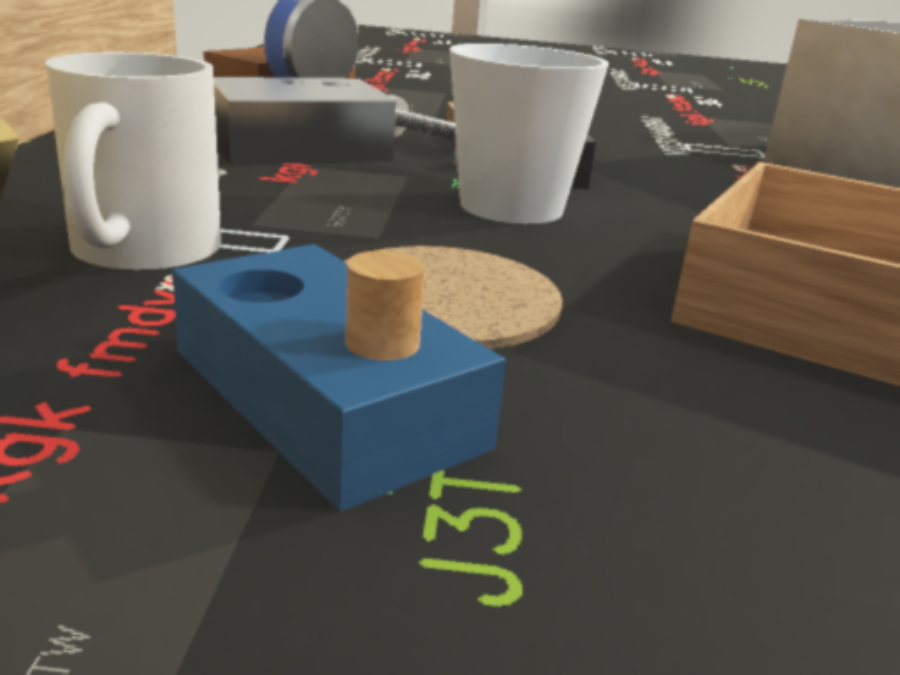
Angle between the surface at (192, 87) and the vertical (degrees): 0
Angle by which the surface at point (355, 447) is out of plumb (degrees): 0
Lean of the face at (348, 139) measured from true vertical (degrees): 0
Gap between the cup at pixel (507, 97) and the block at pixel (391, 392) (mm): 154
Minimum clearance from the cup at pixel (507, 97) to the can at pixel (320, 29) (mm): 274
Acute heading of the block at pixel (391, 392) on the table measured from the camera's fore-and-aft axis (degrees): 41
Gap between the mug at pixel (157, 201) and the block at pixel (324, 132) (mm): 107
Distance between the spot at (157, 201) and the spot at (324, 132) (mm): 196
